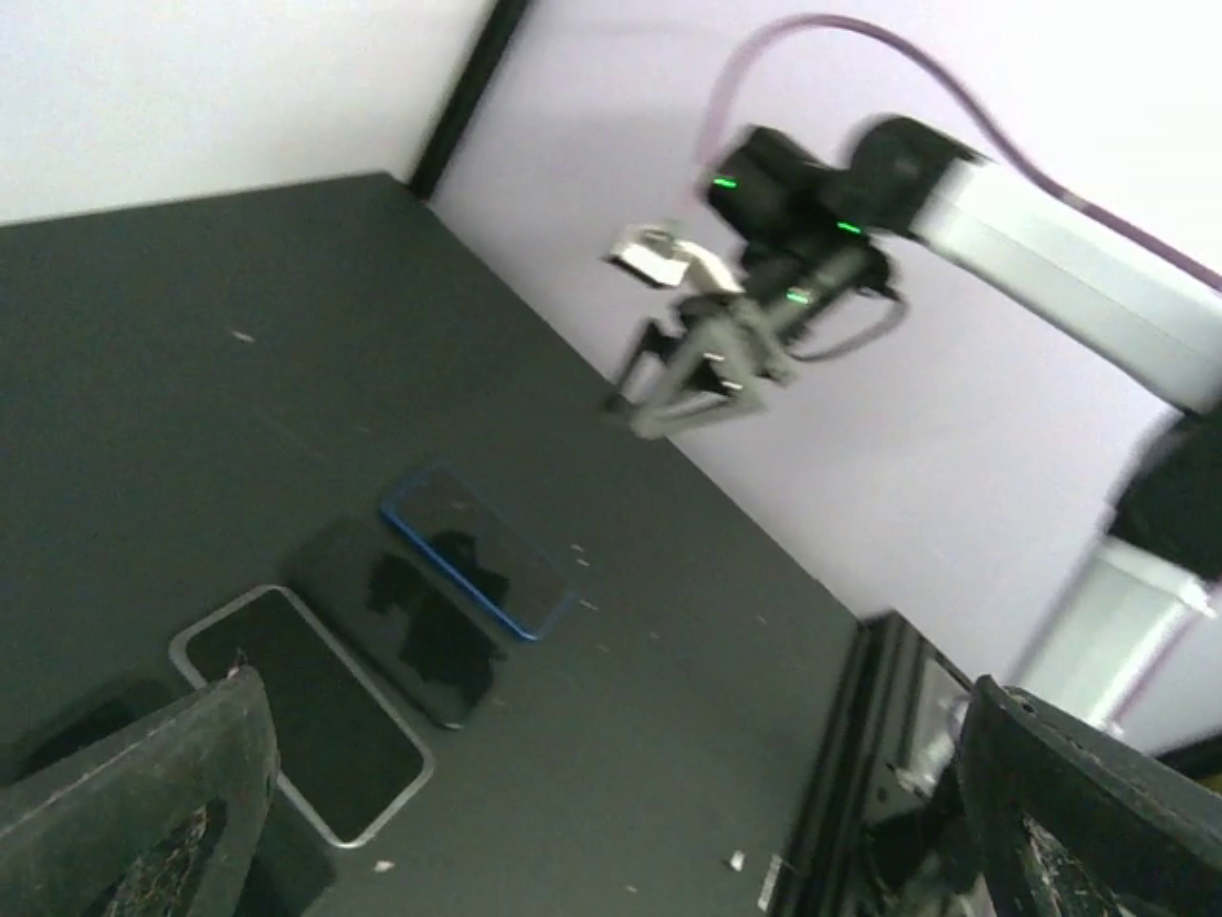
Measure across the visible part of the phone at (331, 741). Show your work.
Physical size ≈ 15.1 cm
Edges: (219, 610), (392, 813)
Size in pixels = √((392 − 219)² + (813 − 610)²) = 267 px
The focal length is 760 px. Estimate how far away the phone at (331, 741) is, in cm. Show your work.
Distance = focal length × physical size / size in pixels = 760 × 15.1 / 267 = 43.0 cm
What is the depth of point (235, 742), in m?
0.087
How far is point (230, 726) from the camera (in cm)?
8.5
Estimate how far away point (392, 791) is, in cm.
41.9
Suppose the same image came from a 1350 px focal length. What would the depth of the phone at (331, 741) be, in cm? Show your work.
Distance = focal length × physical size / size in pixels = 1350 × 15.1 / 267 = 76.3 cm
